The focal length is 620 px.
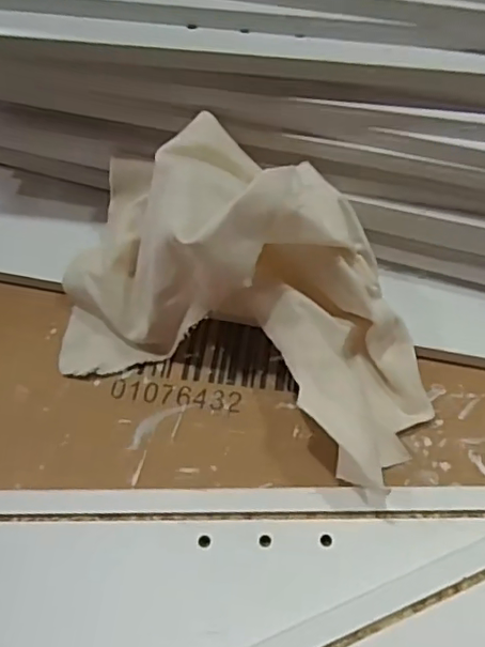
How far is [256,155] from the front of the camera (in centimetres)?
37.8

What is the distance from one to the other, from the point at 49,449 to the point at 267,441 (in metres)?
0.13

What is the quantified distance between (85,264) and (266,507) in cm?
19.6

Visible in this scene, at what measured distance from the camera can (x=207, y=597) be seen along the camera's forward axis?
0.31 meters

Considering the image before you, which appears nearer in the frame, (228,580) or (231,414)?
(228,580)

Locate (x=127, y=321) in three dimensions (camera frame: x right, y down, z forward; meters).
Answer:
(-0.076, -0.002, 0.409)

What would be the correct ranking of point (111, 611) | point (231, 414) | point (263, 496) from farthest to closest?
point (231, 414), point (263, 496), point (111, 611)

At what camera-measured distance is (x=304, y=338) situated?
35.2 centimetres

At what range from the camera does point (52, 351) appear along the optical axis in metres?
0.41

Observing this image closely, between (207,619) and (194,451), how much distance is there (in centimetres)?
9.4

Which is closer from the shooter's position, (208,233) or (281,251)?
(208,233)

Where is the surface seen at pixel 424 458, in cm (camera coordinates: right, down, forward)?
(10.7, 7.9, 36.3)

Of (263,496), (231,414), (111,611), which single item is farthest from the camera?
(231,414)

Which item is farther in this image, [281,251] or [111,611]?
[281,251]

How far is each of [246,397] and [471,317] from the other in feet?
0.51

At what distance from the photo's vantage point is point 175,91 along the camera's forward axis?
0.37 meters

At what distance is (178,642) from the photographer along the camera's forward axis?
11.88 inches

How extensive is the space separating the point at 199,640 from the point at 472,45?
344 millimetres

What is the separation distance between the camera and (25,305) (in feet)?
1.43

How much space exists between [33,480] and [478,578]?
9.78 inches

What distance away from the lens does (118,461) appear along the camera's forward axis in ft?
1.21

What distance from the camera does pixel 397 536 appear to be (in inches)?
12.82

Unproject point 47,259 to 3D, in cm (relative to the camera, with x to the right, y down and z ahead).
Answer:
(-14.3, -4.7, 45.4)
